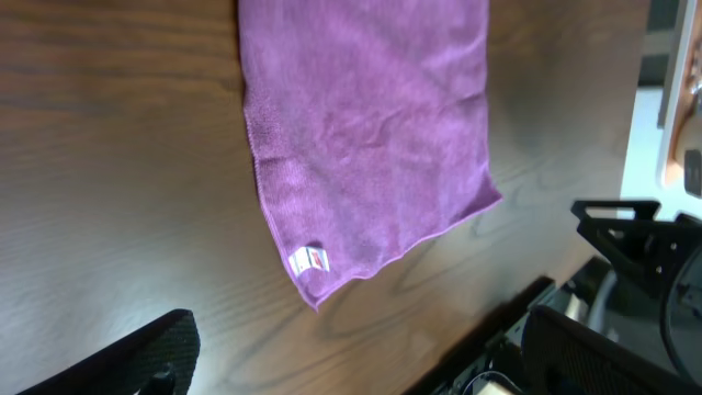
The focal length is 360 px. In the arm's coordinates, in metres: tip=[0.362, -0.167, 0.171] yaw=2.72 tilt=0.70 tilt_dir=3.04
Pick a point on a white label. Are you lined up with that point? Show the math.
White label: at (308, 258)
Going straight down, the gripper lands at: (176, 194)
Gap right in the image ≈ 0.094 m
Gap up in the image ≈ -0.068 m
Image right, in the arm's axes = (cos(yaw), sin(yaw)) = (cos(2.72), sin(2.72)) = (-0.912, 0.409)
Image up, in the arm's axes = (-sin(yaw), cos(yaw)) = (-0.409, -0.912)
Move = gap right * image right + gap up * image up = 0.094 * (-0.912, 0.409) + (-0.068) * (-0.409, -0.912) = (-0.058, 0.100) m
New position = tip + move = (0.362, -0.167) + (-0.058, 0.100) = (0.304, -0.067) m
Distance to move = sqrt((-0.058)^2 + 0.100^2) = 0.116 m
Lined up (within 0.02 m)? 0.116 >= 0.02, so no
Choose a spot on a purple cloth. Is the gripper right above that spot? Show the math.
Purple cloth: at (366, 104)
Going straight down, the gripper lands at: (176, 194)
Gap right in the image ≈ 0.160 m
Gap up in the image ≈ 0.059 m
Image right, in the arm's axes = (cos(yaw), sin(yaw)) = (cos(2.72), sin(2.72)) = (-0.912, 0.409)
Image up, in the arm's axes = (-sin(yaw), cos(yaw)) = (-0.409, -0.912)
Move = gap right * image right + gap up * image up = 0.160 * (-0.912, 0.409) + 0.059 * (-0.409, -0.912) = (-0.170, 0.012) m
New position = tip + move = (0.362, -0.167) + (-0.170, 0.012) = (0.192, -0.155) m
Distance to move = sqrt((-0.170)^2 + 0.012^2) = 0.170 m
Lined up (within 0.02 m)? 0.170 >= 0.02, so no
